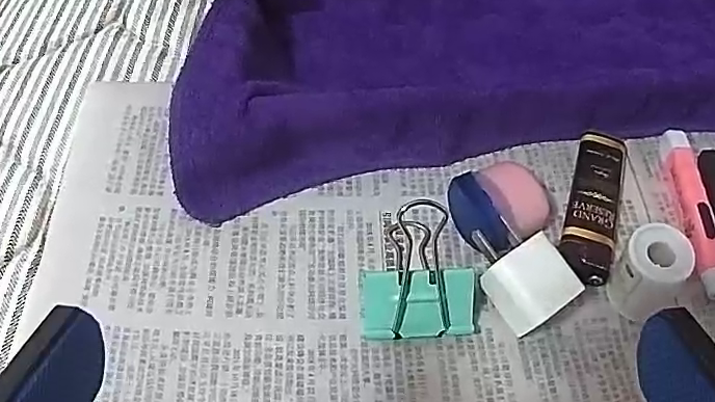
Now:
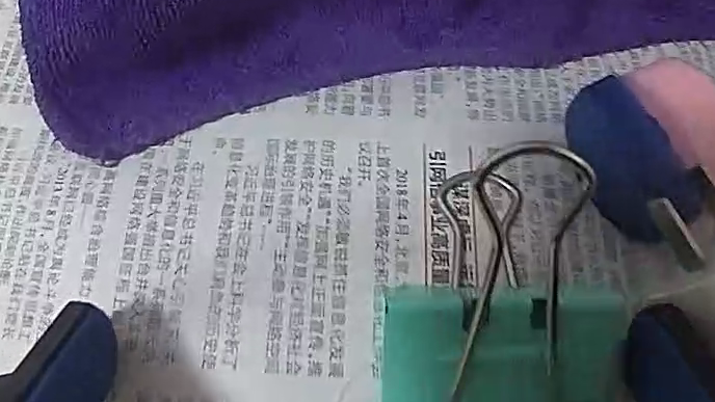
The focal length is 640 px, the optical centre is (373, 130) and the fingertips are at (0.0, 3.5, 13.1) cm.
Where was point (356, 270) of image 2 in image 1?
[349, 269]
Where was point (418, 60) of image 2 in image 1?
[374, 167]
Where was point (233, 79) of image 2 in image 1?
[280, 181]
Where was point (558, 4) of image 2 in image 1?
[445, 136]
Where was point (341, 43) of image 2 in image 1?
[334, 161]
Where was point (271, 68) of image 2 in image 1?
[299, 175]
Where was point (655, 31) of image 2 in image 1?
[506, 142]
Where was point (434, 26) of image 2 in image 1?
[380, 150]
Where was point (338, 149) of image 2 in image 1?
[336, 213]
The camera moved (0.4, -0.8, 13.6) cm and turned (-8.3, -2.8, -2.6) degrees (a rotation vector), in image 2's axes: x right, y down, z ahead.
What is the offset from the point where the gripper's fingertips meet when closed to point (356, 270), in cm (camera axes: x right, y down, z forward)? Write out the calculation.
In image 1: (349, 269)
Lens distortion: small
With the camera's turn undone = (349, 269) rotated by (8.3, 2.8, 2.6) degrees = (376, 174)
Parallax in y = 174 − 270 = -96 px
Pixels from centre = 174 − 130 = 44 px
Depth = (focal length × move down − pixels from centre × move ahead) ÷ parallax = (640 × (-0.8) − 44 × 13.6) ÷ (-96) = (-512 − 598.4) ÷ (-96) = -1110.4 ÷ (-96) = 11.6 cm
Right of the camera = (x − centre x) × depth ÷ focal length = (356 − 373) × 11.6 ÷ 640 = -0.3 cm
Down from the camera = (y − centre y) × depth ÷ focal length = (270 − 130) × 11.6 ÷ 640 = 2.5 cm
Offset = (right, down, depth) − fingertips = (-0.3, 2.5, 11.6) − (0.0, 3.5, 13.1) = (-0.3, -1.0, -1.5) cm
Between the fingers? maybe
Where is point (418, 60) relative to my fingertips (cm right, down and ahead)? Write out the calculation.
In image 1: (374, 167)
Lens distortion: small
With the camera's turn undone = (374, 167) rotated by (8.3, 2.8, 2.6) degrees = (406, 75)
Parallax in y = 75 − 60 = 15 px
Pixels from centre = 75 − 130 = -55 px
Depth = (focal length × move down − pixels from centre × move ahead) ÷ parallax = (640 × (-0.8) − (-55) × 13.6) ÷ 15 = (-512 − (-748)) ÷ 15 = 236 ÷ 15 = 15.7 cm
Right of the camera = (x − centre x) × depth ÷ focal length = (418 − 373) × 15.7 ÷ 640 = 1.1 cm
Down from the camera = (y − centre y) × depth ÷ focal length = (60 − 130) × 15.7 ÷ 640 = -1.7 cm
Offset = (right, down, depth) − fingertips = (1.1, -1.7, 15.7) − (0.0, 3.5, 13.1) = (1.1, -5.2, 2.6) cm
Between the fingers? no
